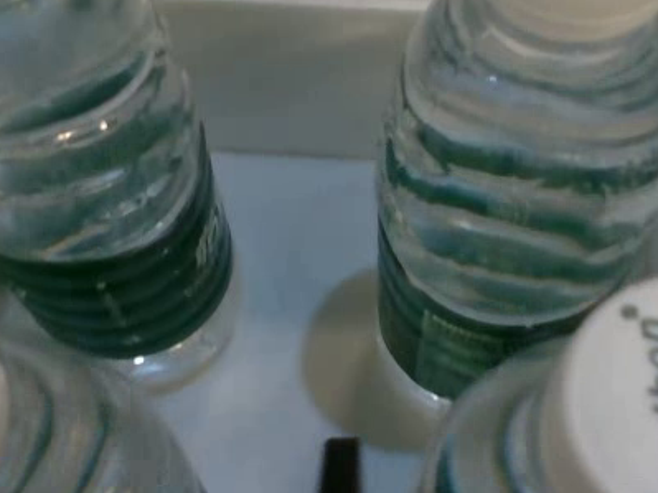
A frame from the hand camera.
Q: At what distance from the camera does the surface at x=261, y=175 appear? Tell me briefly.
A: Roughly 341 millimetres.
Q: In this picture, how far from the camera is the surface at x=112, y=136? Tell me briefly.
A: 201 millimetres from the camera.
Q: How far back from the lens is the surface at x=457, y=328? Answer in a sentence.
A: The depth is 223 millimetres.
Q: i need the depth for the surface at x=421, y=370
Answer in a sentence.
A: That's 258 millimetres.
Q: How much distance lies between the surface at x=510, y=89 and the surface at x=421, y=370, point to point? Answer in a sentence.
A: The distance is about 110 millimetres.
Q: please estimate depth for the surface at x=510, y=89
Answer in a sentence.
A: That's 165 millimetres.
